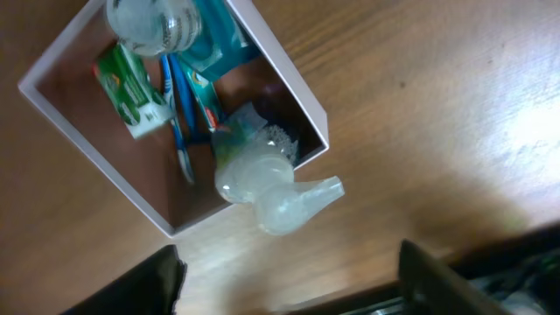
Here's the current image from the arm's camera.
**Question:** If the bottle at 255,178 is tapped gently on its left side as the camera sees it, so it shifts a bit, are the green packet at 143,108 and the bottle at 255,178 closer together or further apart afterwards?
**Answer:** Further apart.

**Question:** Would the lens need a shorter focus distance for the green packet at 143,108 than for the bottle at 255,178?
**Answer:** No.

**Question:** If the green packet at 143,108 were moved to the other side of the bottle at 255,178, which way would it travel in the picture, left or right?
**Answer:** Right.

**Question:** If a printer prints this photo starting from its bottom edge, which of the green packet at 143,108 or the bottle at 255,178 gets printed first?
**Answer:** The bottle.

